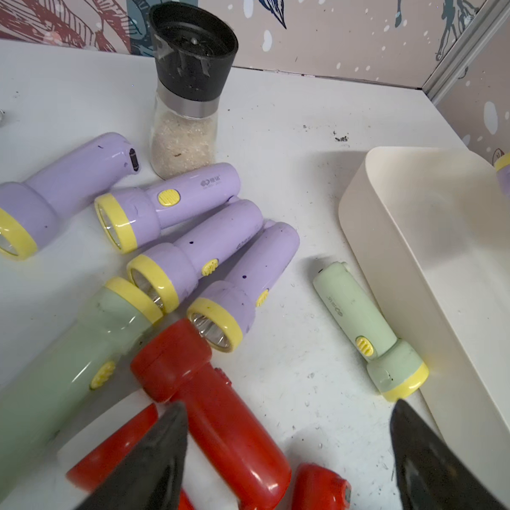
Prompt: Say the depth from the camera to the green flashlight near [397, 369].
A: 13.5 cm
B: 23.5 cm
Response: B: 23.5 cm

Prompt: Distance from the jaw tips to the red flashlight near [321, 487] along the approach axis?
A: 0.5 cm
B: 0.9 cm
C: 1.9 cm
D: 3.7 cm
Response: D: 3.7 cm

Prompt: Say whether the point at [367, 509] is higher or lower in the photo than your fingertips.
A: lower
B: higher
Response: A: lower

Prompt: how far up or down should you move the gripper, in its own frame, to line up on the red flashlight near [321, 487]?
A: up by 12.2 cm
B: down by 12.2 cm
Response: B: down by 12.2 cm

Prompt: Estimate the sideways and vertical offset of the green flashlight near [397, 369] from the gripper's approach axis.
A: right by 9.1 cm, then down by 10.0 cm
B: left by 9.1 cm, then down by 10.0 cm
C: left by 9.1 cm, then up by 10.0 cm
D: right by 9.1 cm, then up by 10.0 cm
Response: A: right by 9.1 cm, then down by 10.0 cm

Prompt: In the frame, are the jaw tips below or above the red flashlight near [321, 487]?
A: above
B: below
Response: A: above

